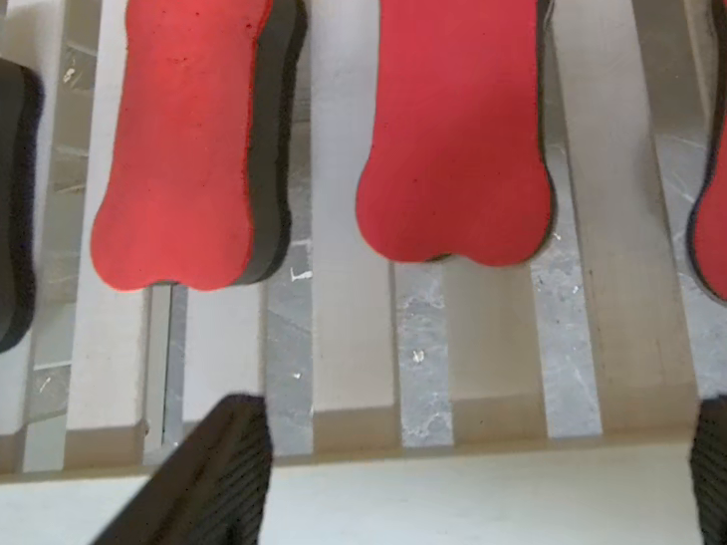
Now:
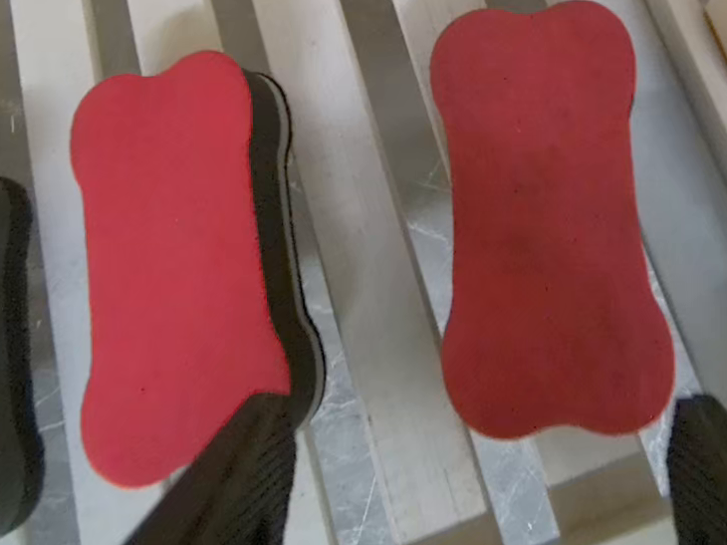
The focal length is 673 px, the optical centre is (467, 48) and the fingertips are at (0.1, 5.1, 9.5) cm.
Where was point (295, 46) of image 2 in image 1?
out of view
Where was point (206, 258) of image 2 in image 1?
[487, 84]
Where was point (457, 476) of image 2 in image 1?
[668, 344]
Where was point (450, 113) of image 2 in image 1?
out of view
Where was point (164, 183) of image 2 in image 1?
[457, 12]
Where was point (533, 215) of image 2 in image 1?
out of view
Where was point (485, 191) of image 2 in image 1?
out of view
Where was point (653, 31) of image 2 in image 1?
out of view
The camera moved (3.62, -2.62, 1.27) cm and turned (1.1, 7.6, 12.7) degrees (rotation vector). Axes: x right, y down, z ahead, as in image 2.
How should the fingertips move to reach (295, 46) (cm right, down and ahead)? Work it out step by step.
In image 1: out of view, so can't triangulate
Depth by eye: about 15.6 cm
Right of the camera = (x - centre x) * depth / focal length = (295 - 467) * 15.6 / 673 = -4.0 cm
Down from the camera = (y - centre y) * depth / focal length = (46 - 48) * 15.6 / 673 = 0.0 cm
Offset = (right, down, depth) - fingertips = (-4.0, 0.0, 15.6) - (0.1, 5.1, 9.5) = (-4.1, -5.1, 6.1) cm
Would the fingertips close on that exact spot? no
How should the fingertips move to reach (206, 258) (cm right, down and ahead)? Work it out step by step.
In image 1: (487, 84)
Lens distortion: small
With the camera's turn undone = (487, 84) rotated by (-1.1, -7.6, -12.7) degrees = (407, 102)
Parallax in x = 407 - 206 = 201 px
Pixels from centre = 407 - 467 = -60 px
Depth = (focal length * move right - pixels from centre * move ahead) / parallax = (673 * 3.62 - (-60) * 1.27) / 201 = (2436.26 - (-76.2)) / 201 = 2512.46 / 201 = 12.5 cm
Right of the camera: about -4.9 cm
Down from the camera: about 3.6 cm
Offset = (right, down, depth) - fingertips = (-4.9, 3.6, 12.5) - (0.1, 5.1, 9.5) = (-5.0, -1.5, 3.0) cm
Would the fingertips close on that exact spot? no
